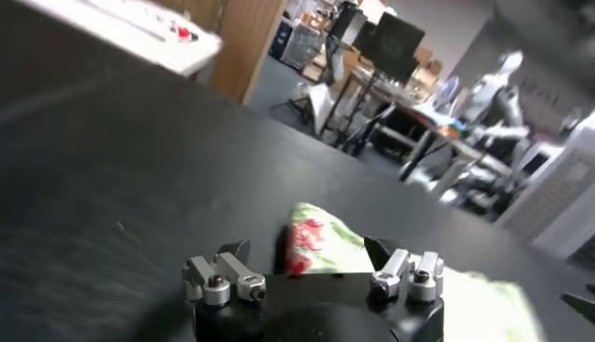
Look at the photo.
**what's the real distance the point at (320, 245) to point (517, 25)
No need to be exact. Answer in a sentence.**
The actual distance between the point at (320, 245) and point (517, 25) is close to 857 centimeters.

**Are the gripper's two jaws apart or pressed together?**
Apart

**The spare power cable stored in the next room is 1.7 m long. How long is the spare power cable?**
The spare power cable is 1.7 m long.

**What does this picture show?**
A robot gripper is over a dark tabletop with a light-coloured cloth on it, in a cluttered room with desks, boxes and a humanoid robot in the background.

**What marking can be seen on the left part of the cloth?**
It has a red patch printed on a pale green background.

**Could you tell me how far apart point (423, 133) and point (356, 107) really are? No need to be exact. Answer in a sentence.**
Measured point to point, point (423, 133) and point (356, 107) are 206 centimeters apart.

